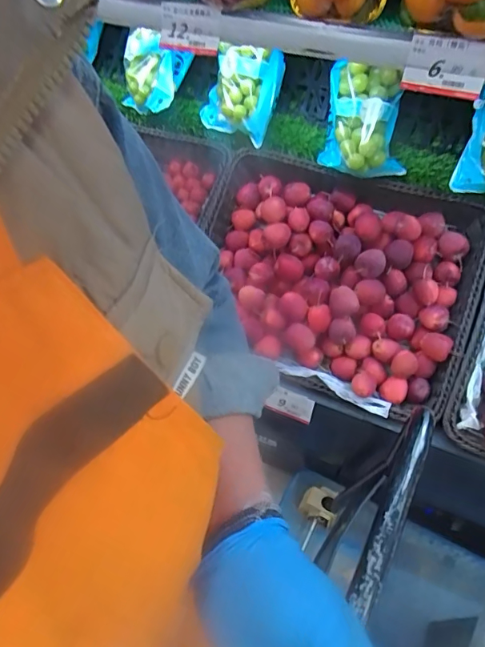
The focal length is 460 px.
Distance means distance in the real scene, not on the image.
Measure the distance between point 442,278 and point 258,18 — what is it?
507 mm

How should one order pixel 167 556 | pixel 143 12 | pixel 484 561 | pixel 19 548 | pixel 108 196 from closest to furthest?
pixel 19 548
pixel 108 196
pixel 167 556
pixel 143 12
pixel 484 561

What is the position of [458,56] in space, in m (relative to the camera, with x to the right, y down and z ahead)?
(0.270, -0.332, 0.577)

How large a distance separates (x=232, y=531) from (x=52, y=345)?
0.156 meters

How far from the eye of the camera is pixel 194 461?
0.227 meters

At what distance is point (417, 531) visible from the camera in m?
1.096

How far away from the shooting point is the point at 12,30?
5.53 inches

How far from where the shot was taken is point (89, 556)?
187 millimetres

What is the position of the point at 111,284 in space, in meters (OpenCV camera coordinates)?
(-0.054, -0.016, 0.192)

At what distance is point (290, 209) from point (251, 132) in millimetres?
161

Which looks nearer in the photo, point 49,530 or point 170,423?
point 49,530

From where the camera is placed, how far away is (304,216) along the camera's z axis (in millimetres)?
870

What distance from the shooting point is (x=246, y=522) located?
0.866 feet

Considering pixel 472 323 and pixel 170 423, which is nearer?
pixel 170 423

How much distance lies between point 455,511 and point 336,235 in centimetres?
60.7

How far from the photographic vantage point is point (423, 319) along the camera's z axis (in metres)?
0.783

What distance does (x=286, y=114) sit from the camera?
37.28 inches

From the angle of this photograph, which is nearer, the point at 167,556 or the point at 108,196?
the point at 108,196

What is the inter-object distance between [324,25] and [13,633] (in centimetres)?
69.7

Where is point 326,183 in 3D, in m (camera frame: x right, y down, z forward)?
(0.165, -0.276, 0.916)

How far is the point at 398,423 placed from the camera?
0.762 metres

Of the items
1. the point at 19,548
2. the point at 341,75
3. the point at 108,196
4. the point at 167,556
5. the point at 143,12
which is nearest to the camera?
the point at 19,548

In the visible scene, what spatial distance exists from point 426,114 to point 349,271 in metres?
0.338
